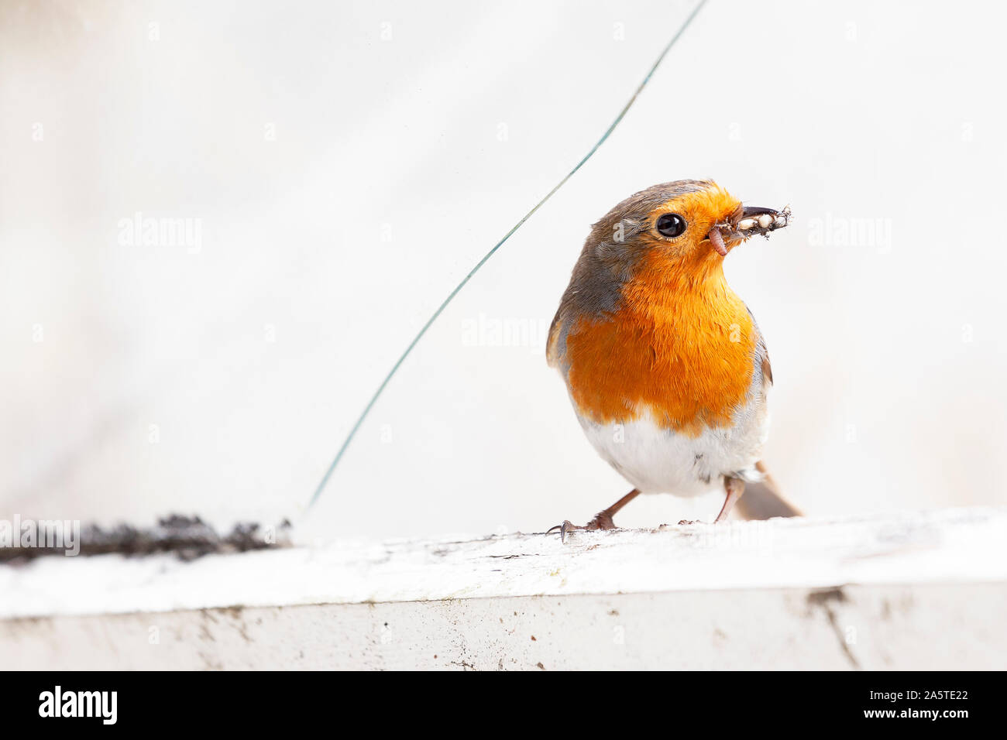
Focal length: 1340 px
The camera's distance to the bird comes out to 376 mm.
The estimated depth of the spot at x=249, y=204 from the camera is 453 mm.
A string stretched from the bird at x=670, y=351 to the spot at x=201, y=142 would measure 194 mm.
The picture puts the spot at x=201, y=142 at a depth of 469 mm.
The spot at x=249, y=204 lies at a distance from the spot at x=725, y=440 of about 181 mm.
